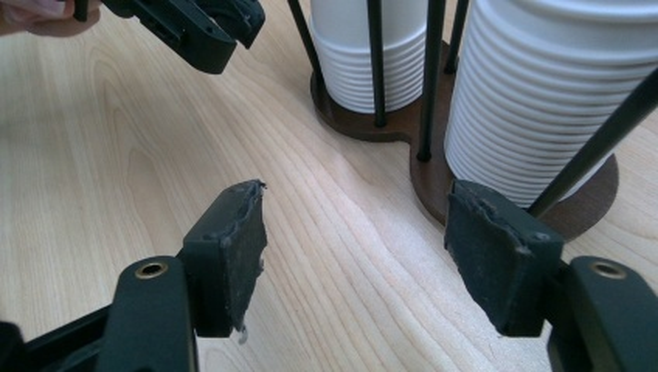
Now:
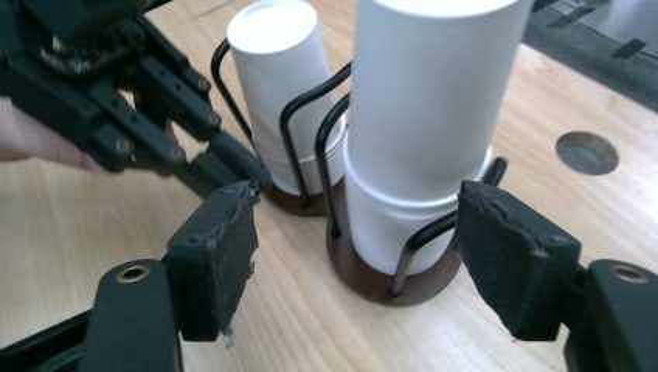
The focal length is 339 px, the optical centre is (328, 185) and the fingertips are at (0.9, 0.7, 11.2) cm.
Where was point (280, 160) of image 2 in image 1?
[353, 50]
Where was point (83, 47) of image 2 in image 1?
out of view
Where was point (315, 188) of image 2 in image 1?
[399, 99]
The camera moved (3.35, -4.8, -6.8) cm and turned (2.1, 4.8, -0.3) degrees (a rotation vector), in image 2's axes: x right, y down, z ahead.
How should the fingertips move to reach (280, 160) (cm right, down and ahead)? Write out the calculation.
In image 1: (353, 50)
Lens distortion: small
Without the rotation = (353, 50) rotated by (-2.1, -4.8, 0.3) degrees = (325, 65)
Shift in y = 65 - 160 = -95 px
Pixels from centre = 65 - 185 = -120 px
Depth = (focal length · move down - pixels from centre · move ahead) / shift = (339 · (-4.8) - (-120) · (-6.8)) / (-95) = (-1627.2 - 816) / (-95) = -2443.2 / (-95) = 25.7 cm
Right of the camera = (x - centre x) · depth / focal length = (280 - 328) · 25.7 / 339 = -3.6 cm
Down from the camera = (y - centre y) · depth / focal length = (160 - 185) · 25.7 / 339 = -1.9 cm
From the fingertips = (right, down, depth) - fingertips = (-3.6, -1.9, 25.7) - (0.9, 0.7, 11.2) = (-4.5, -2.6, 14.5) cm
Between the fingers? no
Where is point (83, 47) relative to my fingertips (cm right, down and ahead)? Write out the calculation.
In image 1: out of view, so can't triangulate
Depth by eye ≈ 14.6 cm
Right of the camera ≈ -10.7 cm
Down from the camera ≈ -6.0 cm
From the fingertips = (right, down, depth) - fingertips = (-10.7, -6.0, 14.6) - (0.9, 0.7, 11.2) = (-11.6, -6.7, 3.4) cm
Between the fingers? no
